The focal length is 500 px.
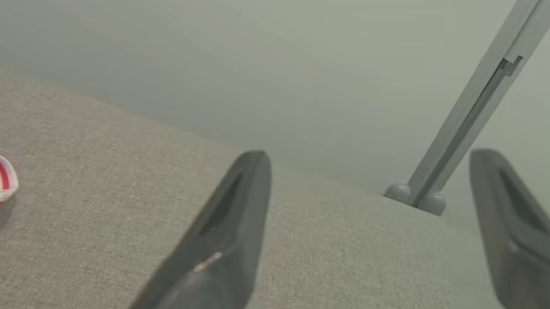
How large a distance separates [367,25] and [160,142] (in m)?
0.363

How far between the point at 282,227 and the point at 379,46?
1.295 feet

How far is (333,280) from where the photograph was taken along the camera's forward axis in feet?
1.134

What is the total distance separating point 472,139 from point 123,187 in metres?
0.570

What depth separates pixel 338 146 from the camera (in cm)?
77.4

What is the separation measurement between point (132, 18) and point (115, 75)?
0.085 metres

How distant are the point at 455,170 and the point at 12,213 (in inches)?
25.40

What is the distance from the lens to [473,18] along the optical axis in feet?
2.158

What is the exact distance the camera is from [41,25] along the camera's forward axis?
27.72 inches

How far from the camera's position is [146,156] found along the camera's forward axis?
40.7cm

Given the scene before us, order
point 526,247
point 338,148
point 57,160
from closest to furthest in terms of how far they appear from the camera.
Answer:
point 526,247, point 57,160, point 338,148

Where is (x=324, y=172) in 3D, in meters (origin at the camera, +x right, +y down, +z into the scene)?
(0.078, 0.030, 0.797)

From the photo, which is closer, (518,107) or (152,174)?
(152,174)

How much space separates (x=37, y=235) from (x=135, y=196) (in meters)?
0.068

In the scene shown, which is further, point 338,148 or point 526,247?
point 338,148

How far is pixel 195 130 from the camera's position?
2.522ft

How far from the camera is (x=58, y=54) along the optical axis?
0.723 meters

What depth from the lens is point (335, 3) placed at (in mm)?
663

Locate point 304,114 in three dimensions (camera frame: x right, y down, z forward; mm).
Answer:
(45, -59, 749)

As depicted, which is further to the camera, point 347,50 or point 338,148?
point 338,148

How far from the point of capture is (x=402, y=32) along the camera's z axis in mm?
675

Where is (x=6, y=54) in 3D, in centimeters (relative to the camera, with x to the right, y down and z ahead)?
(-34.3, -13.1, 72.5)

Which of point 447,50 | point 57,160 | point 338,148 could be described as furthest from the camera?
point 338,148
